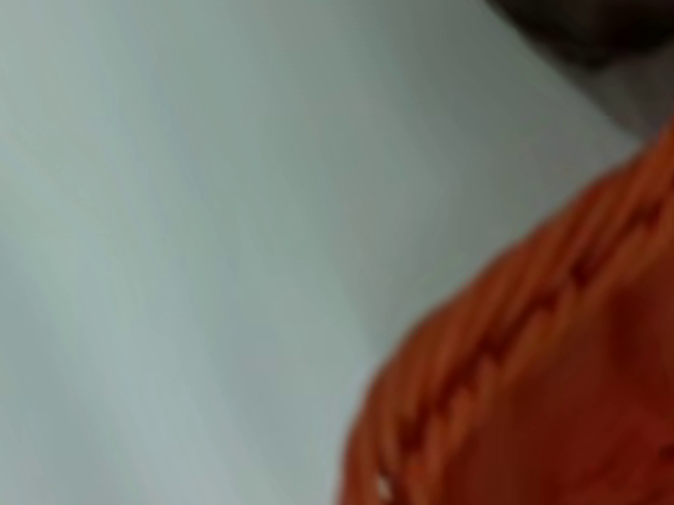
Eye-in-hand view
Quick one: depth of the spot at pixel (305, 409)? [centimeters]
That's 27.8 centimeters.

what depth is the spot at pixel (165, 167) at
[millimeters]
Somewhere near 293 millimeters.

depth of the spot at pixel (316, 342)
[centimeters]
28.2 centimeters.

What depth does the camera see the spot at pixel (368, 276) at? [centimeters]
It's roughly 28.6 centimeters from the lens.

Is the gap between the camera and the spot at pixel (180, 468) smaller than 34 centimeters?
yes

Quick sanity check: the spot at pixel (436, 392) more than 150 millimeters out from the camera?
yes

